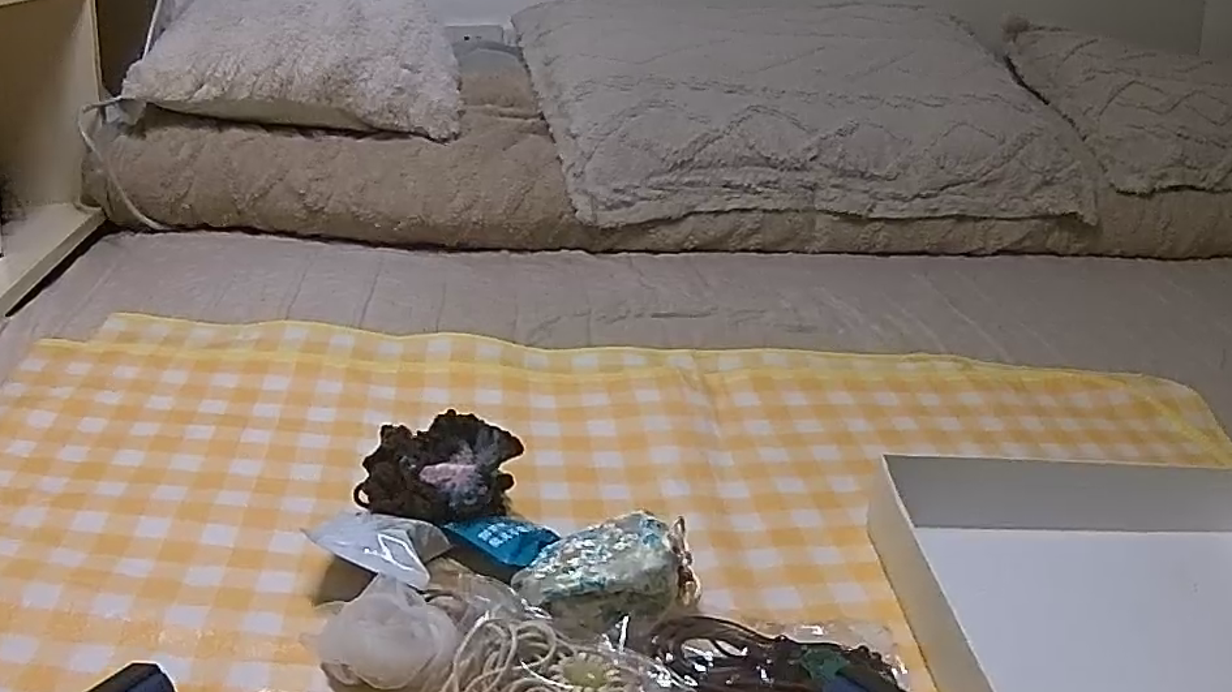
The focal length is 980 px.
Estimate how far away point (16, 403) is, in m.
0.635
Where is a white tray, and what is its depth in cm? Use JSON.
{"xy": [1141, 618], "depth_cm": 47.5}
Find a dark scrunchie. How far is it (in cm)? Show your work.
Position in the image: (440, 468)
Opposite edges: (429, 521), (451, 411)
Apparent span = √((451 - 429)² + (521 - 411)²) = 112 px
Actual span ≈ 6.6 cm
Depth = focal length × actual span / apparent span = 980 × 6.6 / 112 = 57.8 cm
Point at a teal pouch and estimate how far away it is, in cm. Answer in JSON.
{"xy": [613, 568], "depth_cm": 46.6}
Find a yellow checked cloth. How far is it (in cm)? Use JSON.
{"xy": [111, 488], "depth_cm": 55.9}
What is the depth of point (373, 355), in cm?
75.4
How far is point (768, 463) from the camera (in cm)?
64.2
